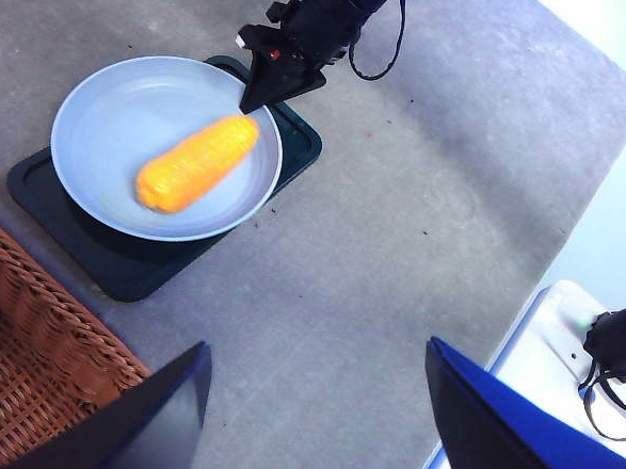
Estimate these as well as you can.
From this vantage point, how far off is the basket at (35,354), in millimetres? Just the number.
366
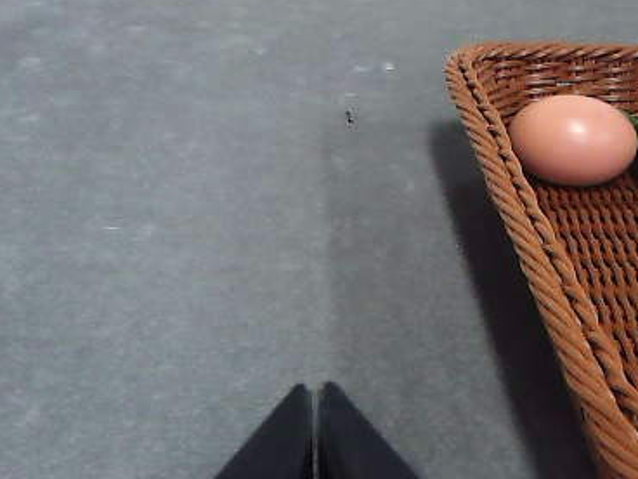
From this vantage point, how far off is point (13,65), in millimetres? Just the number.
553
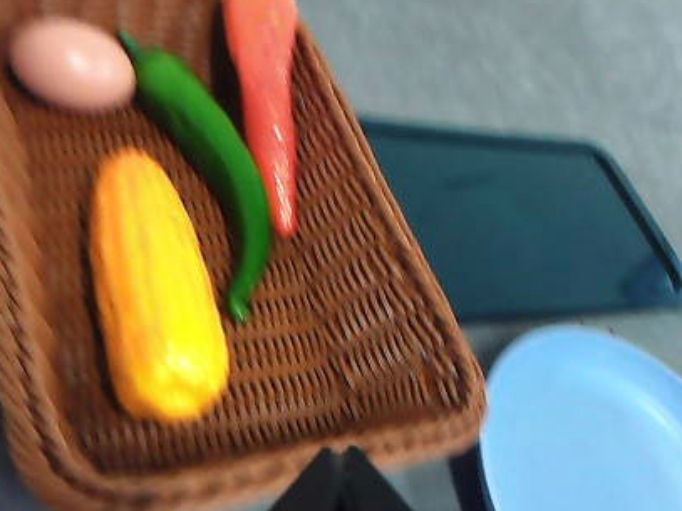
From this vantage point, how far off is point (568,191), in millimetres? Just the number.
602
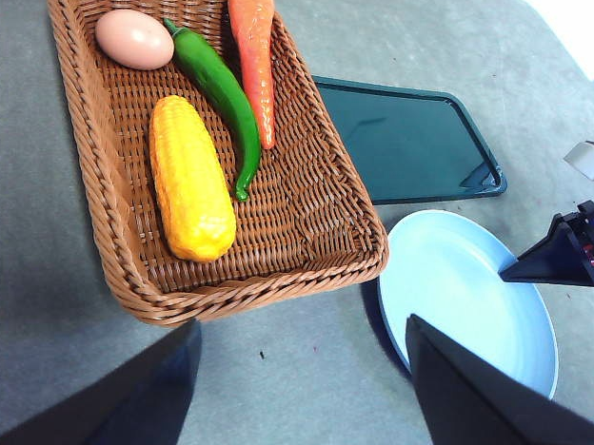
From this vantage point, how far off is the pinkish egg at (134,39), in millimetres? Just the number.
360
